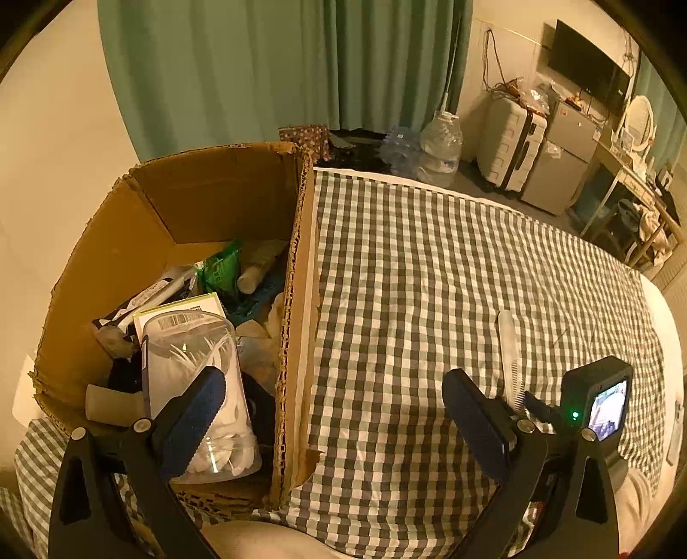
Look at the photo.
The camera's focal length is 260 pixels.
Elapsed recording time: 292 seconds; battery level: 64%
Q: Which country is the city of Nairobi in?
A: Nairobi is in Kenya.
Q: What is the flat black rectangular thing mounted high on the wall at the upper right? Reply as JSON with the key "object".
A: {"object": "television"}
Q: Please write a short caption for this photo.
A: A cardboard box of odds and ends rests on a checkered bedspread in a lived-in room.
Q: From where this photo was taken, how far away is the open cardboard box at x=223, y=194 (cm)? Tell me briefly.
A: Depth: 24.9 cm.
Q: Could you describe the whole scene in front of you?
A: An open cardboard box full of assorted small items, including a clear container of cotton swabs, sits on a bed with a checkered cover. To the right lie a white comb and a small black device with a lit screen. Behind the bed are green curtains, a pale suitcase, a small fridge and a wall-mounted screen.
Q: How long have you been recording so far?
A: 292 seconds
Q: Distance of the spot at x=256, y=275 from the lens (cm)? Tell me briefly.
A: 23.3 cm or so.
